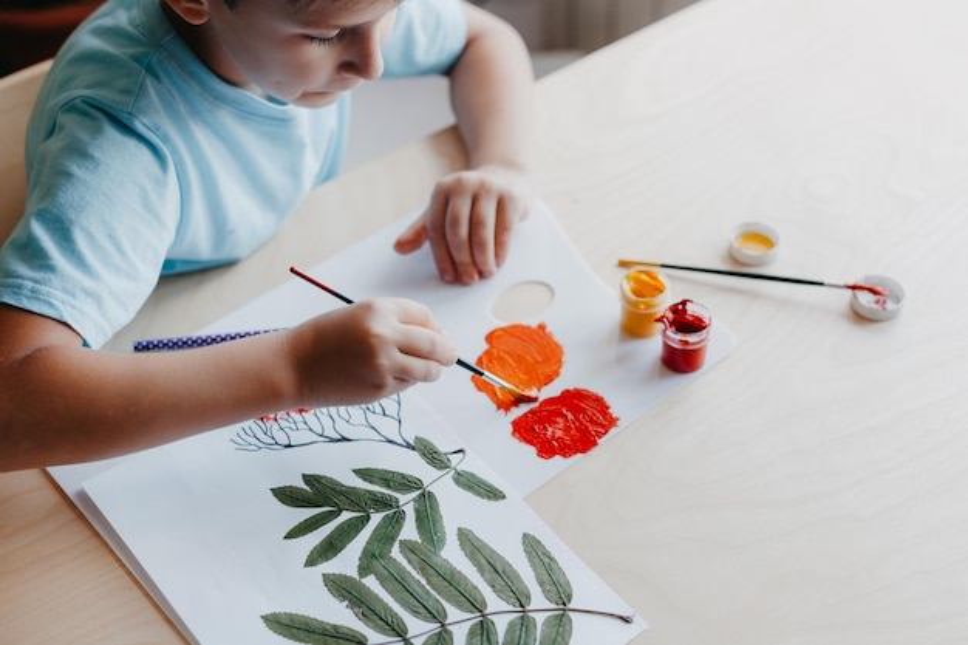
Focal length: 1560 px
Let me know the depth of the jar of yellow paint located at [642, 302]. No need to be exact. Tell me briefly. I'd estimate 36 in.
Please determine how far apart the paintbrush located at [755, 276] and the jar of yellow paint located at [642, 302] are. No need to be exact. Tell me briefly. It's about 3 in.
In three-dimensional space, how far apart are the second paintbrush located at [460, 362] and the spot at [200, 327]? No need to be exact. Tell me briefly. That's roughly 7 in.
Estimate the camera's range to the paintbrush located at [755, 276]. No need to be exact. Tell me briefly. Close to 38 in.
What's the distance from my viewpoint to the second paintbrush located at [460, 362]? No need to be exact. Tell me briefly. Estimated at 36 in.
Distance of the spot at [611, 384] from the lens? No need to be exact. Tell me briefly. It's about 36 in away.
Tell me the distance from the camera to the spot at [200, 327]. No need to be exact. Tell me briefly. Its depth is about 38 in.
Say how far the spot at [398, 481] is from the spot at [611, 384]. No need to be exact. Tell me briefly. Looks like 5 in.
